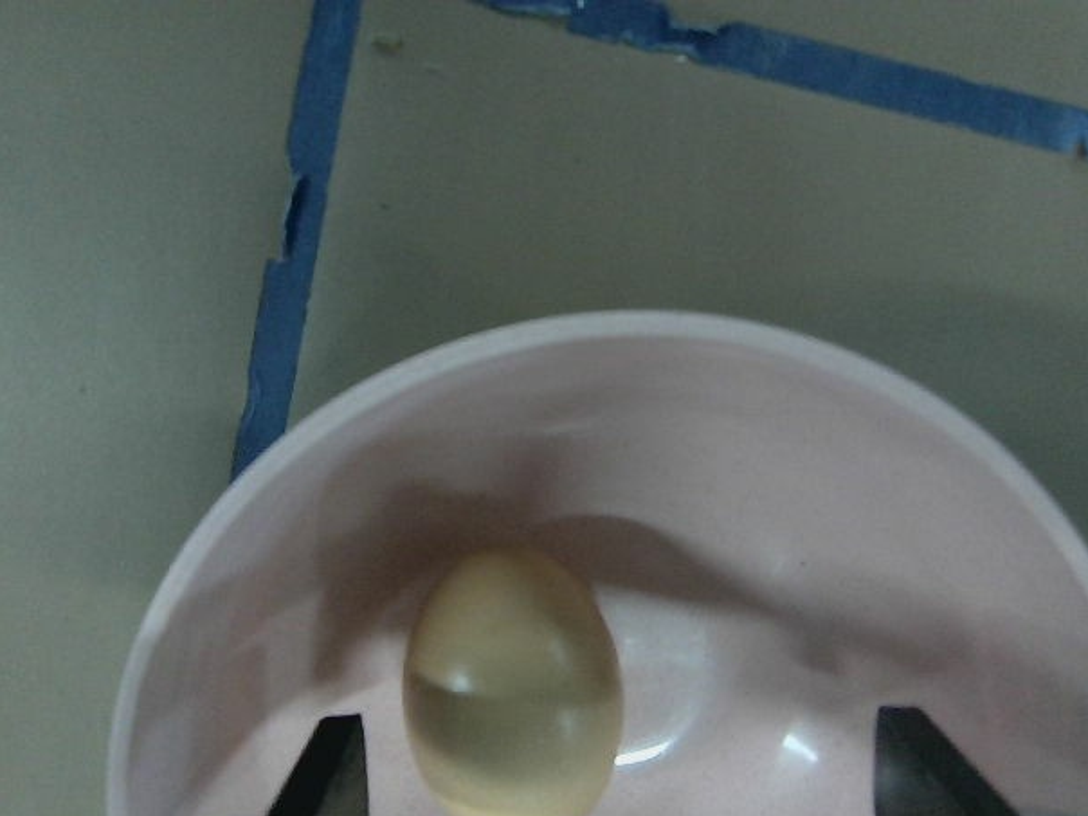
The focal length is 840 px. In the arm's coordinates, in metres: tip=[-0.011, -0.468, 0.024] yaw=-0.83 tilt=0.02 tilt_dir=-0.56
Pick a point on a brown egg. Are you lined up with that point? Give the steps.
Brown egg: pixel (512, 721)
Going straight down, the gripper lands at: (613, 734)
Gap right in the image ≈ -0.019 m
Gap up in the image ≈ 0.009 m
Image right, in the arm's axes = (cos(yaw), sin(yaw)) = (cos(-0.83), sin(-0.83)) = (0.675, -0.738)
Image up, in the arm's axes = (-sin(yaw), cos(yaw)) = (0.738, 0.675)
Move = gap right * image right + gap up * image up = -0.019 * (0.675, -0.738) + 0.009 * (0.738, 0.675) = (-0.006, 0.020) m
New position = tip + move = (-0.011, -0.468) + (-0.006, 0.020) = (-0.017, -0.448) m
Length of the move = sqrt((-0.006)^2 + 0.020^2) = 0.021 m
Lined up (within 0.02 m)? 0.021 >= 0.02, so no
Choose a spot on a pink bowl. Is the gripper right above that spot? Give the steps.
Pink bowl: pixel (777, 469)
Going straight down, the gripper lands at: (613, 734)
Gap right in the image ≈ 0.032 m
Gap up in the image ≈ 0.051 m
Image right, in the arm's axes = (cos(yaw), sin(yaw)) = (cos(-0.83), sin(-0.83)) = (0.675, -0.738)
Image up, in the arm's axes = (-sin(yaw), cos(yaw)) = (0.738, 0.675)
Move = gap right * image right + gap up * image up = 0.032 * (0.675, -0.738) + 0.051 * (0.738, 0.675) = (0.059, 0.011) m
New position = tip + move = (-0.011, -0.468) + (0.059, 0.011) = (0.048, -0.457) m
Length of the move = sqrt(0.059^2 + 0.011^2) = 0.060 m
Lined up (within 0.02 m)? 0.060 >= 0.02, so no
